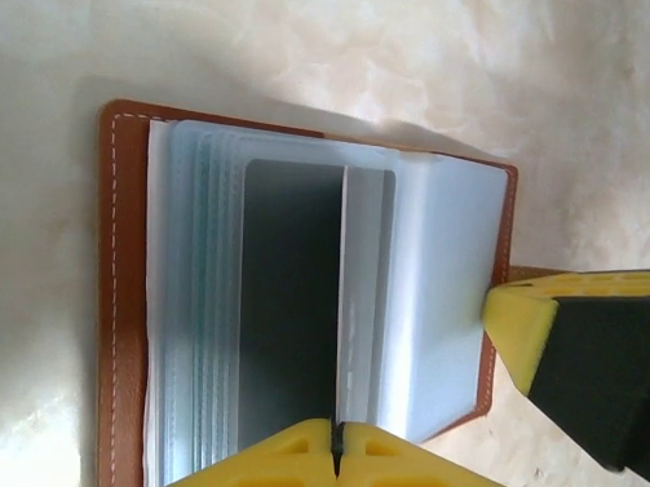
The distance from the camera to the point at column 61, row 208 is 10.5cm.
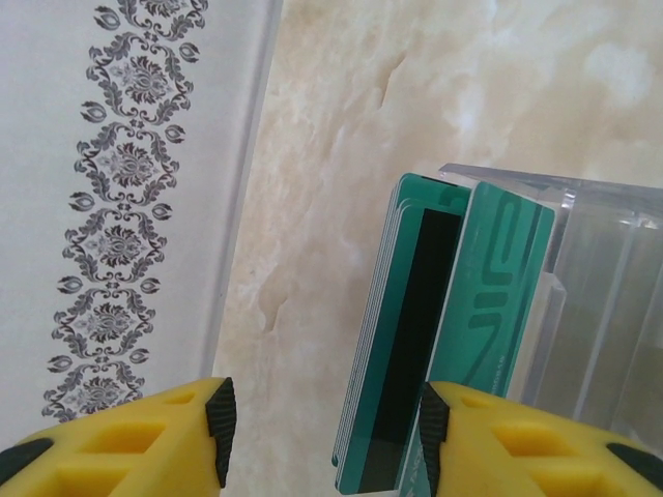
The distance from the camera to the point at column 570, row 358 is 14.5cm.
